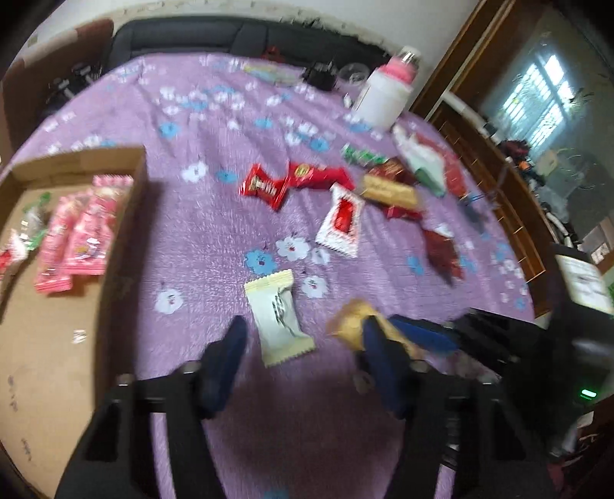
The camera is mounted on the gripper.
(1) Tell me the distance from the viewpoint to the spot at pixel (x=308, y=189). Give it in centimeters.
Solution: 22.9 cm
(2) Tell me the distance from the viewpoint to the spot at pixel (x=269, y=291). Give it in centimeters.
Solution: 15.3 cm
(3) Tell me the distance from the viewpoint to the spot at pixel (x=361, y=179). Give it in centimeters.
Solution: 27.3 cm
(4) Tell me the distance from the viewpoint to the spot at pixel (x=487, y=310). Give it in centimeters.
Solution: 24.1 cm
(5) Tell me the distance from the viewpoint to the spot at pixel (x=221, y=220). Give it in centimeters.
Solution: 18.0 cm
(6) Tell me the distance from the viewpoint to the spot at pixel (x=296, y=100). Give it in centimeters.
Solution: 34.0 cm
